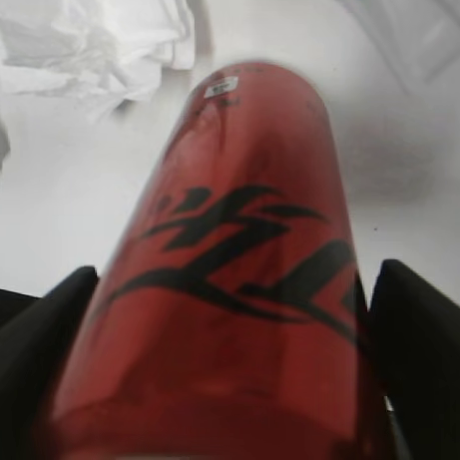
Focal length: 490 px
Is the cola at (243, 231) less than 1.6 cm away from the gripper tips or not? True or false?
False
